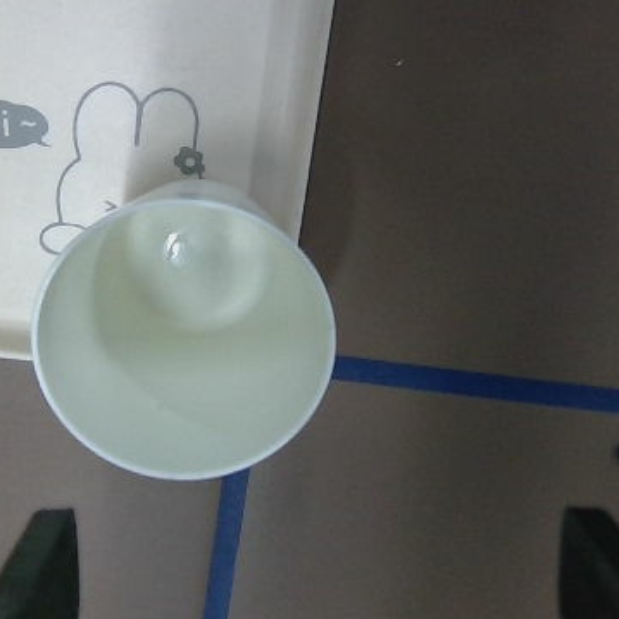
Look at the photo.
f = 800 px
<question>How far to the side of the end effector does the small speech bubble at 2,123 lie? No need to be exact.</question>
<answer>Left: 0.10 metres.</answer>
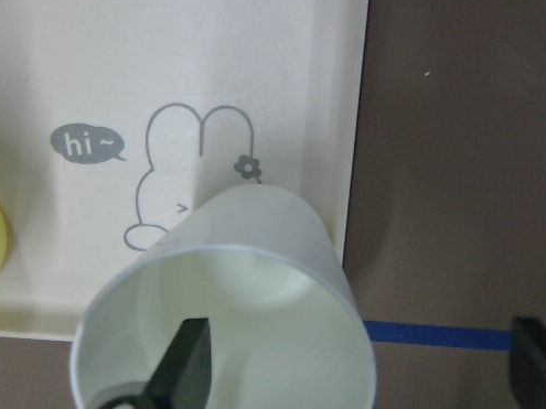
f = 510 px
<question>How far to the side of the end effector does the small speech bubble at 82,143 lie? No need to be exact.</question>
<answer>Left: 0.11 metres.</answer>
